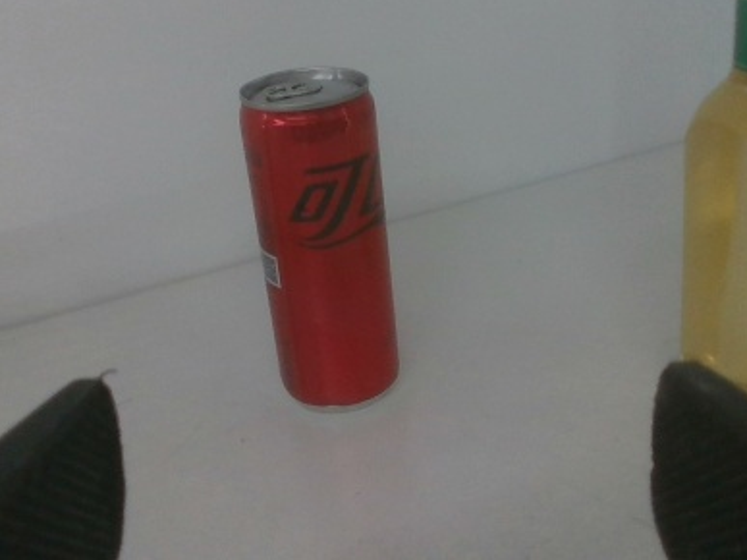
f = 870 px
Does the red can at (305, 114) appear on the left or right relative to the tool tip?

left

Would the gripper still be short of the red can at (305, 114) after advancing 100 mm in the direction it points?

yes

